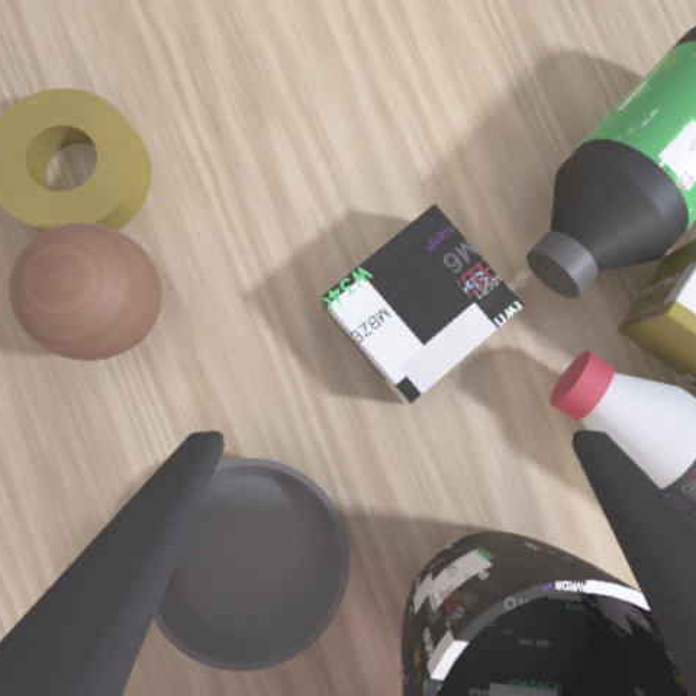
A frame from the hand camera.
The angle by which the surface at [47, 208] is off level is 0°.
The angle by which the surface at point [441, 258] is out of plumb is 90°.
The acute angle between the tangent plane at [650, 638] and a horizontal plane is 89°.
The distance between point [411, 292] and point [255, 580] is 15cm.
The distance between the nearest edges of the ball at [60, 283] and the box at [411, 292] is 7cm.
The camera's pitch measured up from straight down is 7°.
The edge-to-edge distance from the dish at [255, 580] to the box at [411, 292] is 5cm.
